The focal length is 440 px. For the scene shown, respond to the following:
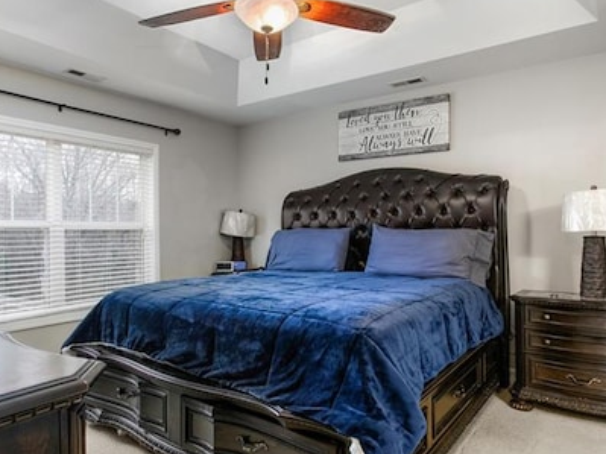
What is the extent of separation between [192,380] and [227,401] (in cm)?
25

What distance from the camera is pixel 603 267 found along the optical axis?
113 inches

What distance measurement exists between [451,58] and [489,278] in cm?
166

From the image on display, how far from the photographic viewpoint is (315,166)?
4.67 meters

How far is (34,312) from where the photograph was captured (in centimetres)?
336

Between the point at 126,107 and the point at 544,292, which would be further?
the point at 126,107

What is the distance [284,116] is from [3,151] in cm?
272

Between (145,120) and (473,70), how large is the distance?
2948mm

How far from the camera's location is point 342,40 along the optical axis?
12.3 ft

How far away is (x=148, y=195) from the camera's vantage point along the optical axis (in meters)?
4.28

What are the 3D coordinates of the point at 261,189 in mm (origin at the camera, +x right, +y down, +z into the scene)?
(-484, -435, 5081)

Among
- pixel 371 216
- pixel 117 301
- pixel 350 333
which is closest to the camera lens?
pixel 350 333

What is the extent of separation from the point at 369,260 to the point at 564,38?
1.99 meters

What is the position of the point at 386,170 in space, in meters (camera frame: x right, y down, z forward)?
(0.75, -0.51, 4.09)

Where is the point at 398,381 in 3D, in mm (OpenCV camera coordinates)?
(347, 569, 1628)

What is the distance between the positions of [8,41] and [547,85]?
151 inches

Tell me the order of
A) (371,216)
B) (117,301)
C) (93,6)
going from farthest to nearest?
1. (371,216)
2. (93,6)
3. (117,301)

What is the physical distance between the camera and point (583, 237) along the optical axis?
3.07 meters

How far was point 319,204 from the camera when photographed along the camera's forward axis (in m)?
4.38

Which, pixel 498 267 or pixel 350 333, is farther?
pixel 498 267

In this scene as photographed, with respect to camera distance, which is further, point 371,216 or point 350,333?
point 371,216

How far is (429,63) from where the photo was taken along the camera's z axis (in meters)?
3.42

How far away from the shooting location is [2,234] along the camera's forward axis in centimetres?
322
